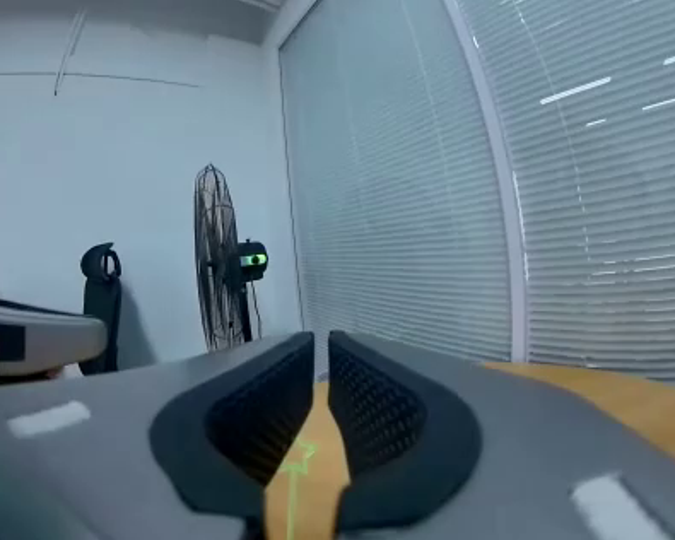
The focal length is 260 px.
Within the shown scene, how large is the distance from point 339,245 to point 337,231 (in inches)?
2.49

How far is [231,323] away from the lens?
1.100m

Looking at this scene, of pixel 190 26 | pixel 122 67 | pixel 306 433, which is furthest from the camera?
pixel 190 26

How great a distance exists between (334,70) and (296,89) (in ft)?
1.181

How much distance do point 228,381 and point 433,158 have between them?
0.840 metres

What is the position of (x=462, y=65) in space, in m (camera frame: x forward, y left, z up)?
(0.574, -0.391, 0.583)

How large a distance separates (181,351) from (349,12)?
201.3 cm

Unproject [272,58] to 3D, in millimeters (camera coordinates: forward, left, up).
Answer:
(1367, 451, 1445)

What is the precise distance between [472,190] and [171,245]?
1.468 m

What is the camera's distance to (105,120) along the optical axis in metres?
0.974

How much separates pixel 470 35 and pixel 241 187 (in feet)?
4.675

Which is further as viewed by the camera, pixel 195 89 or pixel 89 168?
pixel 195 89

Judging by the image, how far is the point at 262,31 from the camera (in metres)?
1.418

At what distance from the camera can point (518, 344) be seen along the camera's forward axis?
0.643 m

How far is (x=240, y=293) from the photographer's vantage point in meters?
1.067

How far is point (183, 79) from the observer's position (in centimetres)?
119.5

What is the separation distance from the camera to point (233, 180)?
1462mm

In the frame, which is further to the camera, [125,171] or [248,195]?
[248,195]

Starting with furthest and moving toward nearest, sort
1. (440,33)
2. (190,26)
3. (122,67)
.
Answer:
1. (190,26)
2. (122,67)
3. (440,33)

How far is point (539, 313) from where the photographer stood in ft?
1.977

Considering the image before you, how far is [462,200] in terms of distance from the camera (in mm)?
704

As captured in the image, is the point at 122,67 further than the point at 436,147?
Yes

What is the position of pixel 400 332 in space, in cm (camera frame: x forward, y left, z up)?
(98.8, -23.6, -23.9)
